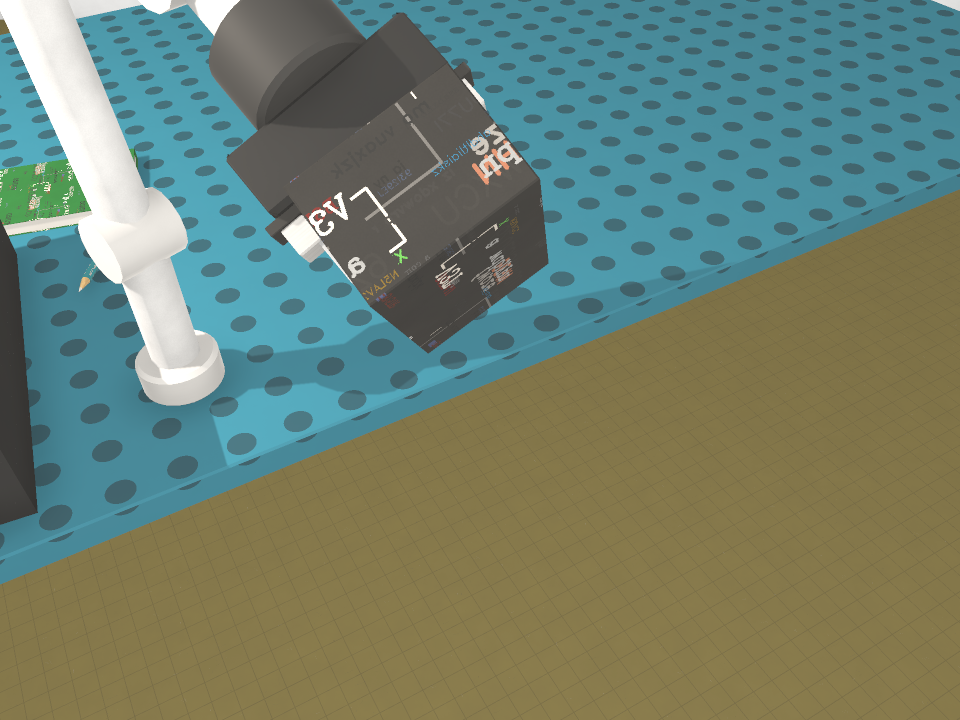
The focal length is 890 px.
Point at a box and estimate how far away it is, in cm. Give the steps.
Pixel: (428, 210)
Endpoints: (348, 275), (516, 149)
Size in the image = sqrt((516 - 348)^2 + (275 - 149)^2) = 210 px
Real size: about 8.7 cm
Distance from the camera = focal length * real size / size in the image = 890 * 8.7 / 210 = 36.9 cm
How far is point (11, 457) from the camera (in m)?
0.706
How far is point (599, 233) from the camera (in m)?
1.003
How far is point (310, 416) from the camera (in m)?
0.806
